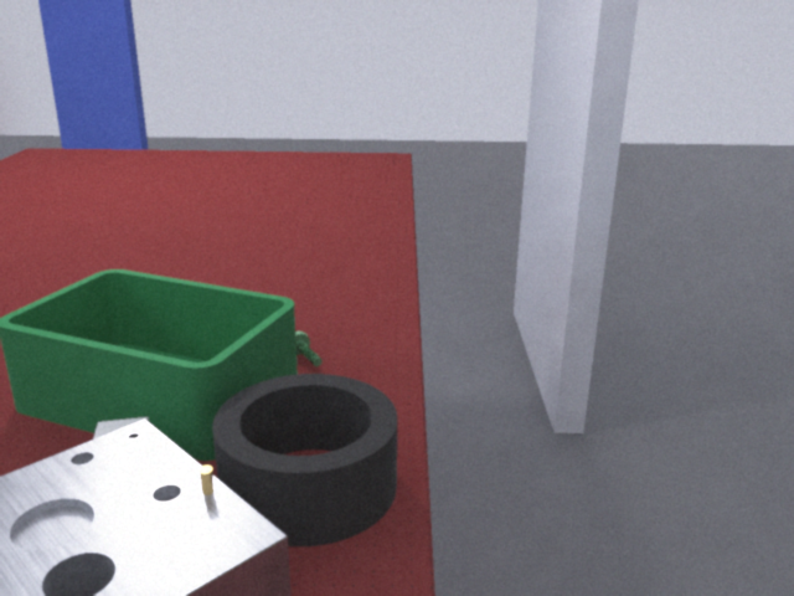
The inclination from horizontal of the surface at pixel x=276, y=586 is 90°.
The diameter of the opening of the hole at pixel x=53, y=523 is 36 millimeters.
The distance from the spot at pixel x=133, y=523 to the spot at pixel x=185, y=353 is 264 millimeters.
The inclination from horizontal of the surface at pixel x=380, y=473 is 90°.
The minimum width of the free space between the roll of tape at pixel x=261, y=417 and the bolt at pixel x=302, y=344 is 87 millimeters.
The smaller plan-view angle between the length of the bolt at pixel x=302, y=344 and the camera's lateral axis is 60°.
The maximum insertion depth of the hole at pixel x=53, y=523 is 5 millimeters.
